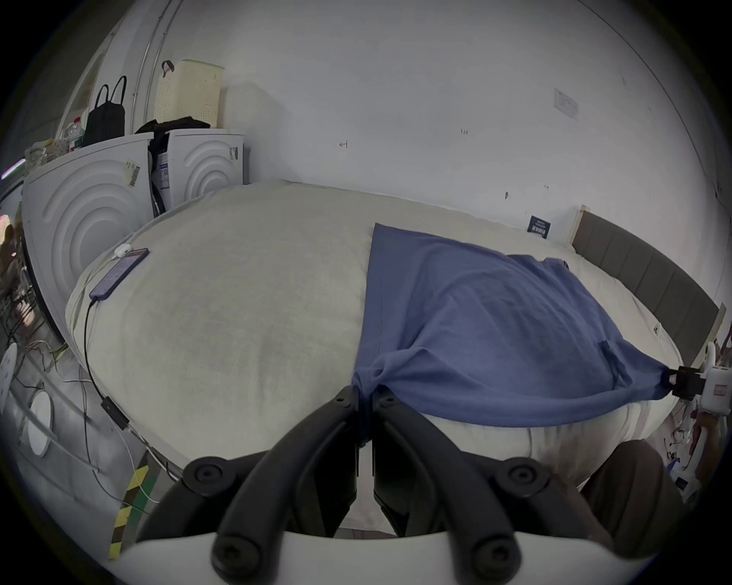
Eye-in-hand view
### Which is closer: pixel (320, 456), pixel (227, 363)? Return JSON.
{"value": "pixel (320, 456)"}

### How far off is pixel (330, 159) from whoever took this picture? In centimeters, please. Return JSON.
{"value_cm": 107.6}

### Which is further into the scene, pixel (507, 194) or pixel (445, 304)? Return JSON.
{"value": "pixel (507, 194)"}

### Depth reading at pixel (336, 153)? In centimeters, please. Return JSON.
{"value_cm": 105.7}

